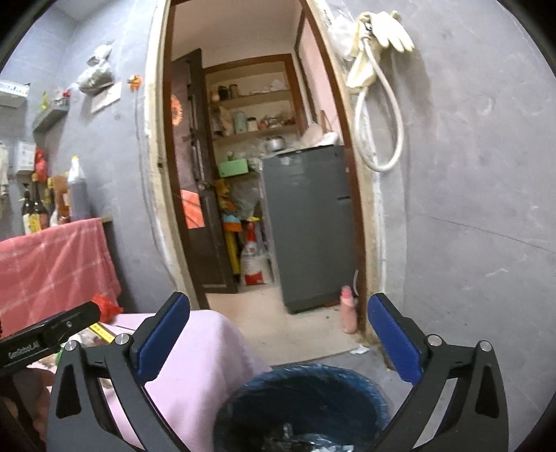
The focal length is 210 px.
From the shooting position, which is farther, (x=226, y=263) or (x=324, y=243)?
(x=226, y=263)

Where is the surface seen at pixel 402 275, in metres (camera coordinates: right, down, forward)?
(0.482, 0.166, 0.703)

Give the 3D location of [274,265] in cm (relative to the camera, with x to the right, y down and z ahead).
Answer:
(-1.1, 19.9, 126.7)

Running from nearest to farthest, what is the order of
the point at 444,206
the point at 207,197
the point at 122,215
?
the point at 444,206 < the point at 122,215 < the point at 207,197

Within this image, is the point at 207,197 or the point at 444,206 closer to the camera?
the point at 444,206

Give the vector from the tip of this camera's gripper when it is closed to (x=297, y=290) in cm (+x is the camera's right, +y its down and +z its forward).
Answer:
(11.8, 27.7, 98.9)

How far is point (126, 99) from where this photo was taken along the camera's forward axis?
55.1cm

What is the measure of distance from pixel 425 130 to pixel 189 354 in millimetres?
749

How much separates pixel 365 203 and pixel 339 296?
65.3cm

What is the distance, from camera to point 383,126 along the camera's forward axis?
1.969 feet

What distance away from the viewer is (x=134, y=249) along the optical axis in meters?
0.659

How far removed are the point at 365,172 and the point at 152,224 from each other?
2.439 ft

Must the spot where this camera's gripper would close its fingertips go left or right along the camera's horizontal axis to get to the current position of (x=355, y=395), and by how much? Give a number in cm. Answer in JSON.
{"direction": "right", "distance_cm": 13.9}

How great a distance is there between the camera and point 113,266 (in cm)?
59.9

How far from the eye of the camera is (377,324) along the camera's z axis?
0.093 m

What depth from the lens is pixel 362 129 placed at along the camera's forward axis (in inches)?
24.51

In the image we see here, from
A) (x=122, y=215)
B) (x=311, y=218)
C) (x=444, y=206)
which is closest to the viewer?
(x=444, y=206)

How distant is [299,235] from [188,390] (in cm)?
91.1

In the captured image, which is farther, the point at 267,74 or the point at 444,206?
the point at 267,74

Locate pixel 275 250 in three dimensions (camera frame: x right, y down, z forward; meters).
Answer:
(-0.004, 0.092, 1.064)

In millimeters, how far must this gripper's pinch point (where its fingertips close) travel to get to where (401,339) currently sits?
79

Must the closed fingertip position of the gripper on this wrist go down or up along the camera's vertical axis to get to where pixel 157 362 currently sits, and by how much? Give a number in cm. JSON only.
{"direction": "down", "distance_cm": 1.7}

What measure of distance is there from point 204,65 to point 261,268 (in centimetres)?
205.2

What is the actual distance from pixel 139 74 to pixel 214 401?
1.003 m

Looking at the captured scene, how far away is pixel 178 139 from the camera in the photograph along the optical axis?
136.2 centimetres

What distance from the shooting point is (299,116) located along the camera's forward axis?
1.725m

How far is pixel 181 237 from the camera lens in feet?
2.416
